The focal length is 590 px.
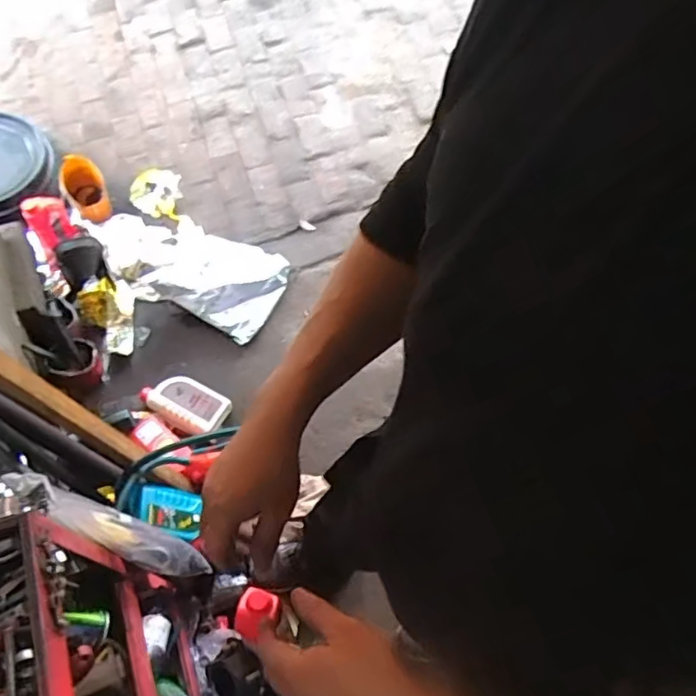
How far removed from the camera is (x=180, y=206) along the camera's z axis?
6.422 ft

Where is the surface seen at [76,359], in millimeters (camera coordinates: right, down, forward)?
(-775, 34, 1600)

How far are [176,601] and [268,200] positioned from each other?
1.269 meters

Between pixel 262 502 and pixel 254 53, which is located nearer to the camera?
pixel 262 502

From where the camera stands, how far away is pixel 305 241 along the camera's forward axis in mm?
1859

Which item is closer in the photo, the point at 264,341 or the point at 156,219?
the point at 264,341

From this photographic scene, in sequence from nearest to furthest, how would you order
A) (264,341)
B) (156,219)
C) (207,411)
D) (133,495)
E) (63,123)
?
(133,495) → (207,411) → (264,341) → (156,219) → (63,123)

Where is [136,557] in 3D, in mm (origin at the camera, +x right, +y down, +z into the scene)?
(-357, 351, 920)

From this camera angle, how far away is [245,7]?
8.421 feet

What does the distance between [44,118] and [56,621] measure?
213.4 centimetres

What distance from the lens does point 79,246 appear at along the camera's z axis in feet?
5.699

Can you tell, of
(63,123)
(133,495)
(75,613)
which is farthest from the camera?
(63,123)

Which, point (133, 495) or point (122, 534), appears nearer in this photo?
point (122, 534)

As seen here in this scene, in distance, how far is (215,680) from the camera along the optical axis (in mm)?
1108

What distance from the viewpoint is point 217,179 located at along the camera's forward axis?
6.613 feet

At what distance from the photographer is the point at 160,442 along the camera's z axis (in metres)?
1.449

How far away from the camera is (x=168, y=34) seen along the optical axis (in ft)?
8.091

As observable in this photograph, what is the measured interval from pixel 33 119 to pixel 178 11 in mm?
791

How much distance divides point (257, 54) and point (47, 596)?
7.380 ft

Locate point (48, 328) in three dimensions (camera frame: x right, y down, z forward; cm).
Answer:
(-83.8, -5.4, 157.2)

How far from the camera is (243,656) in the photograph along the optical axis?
45.93 inches

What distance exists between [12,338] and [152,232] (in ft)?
1.894

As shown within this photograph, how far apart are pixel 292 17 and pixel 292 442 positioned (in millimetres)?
2439
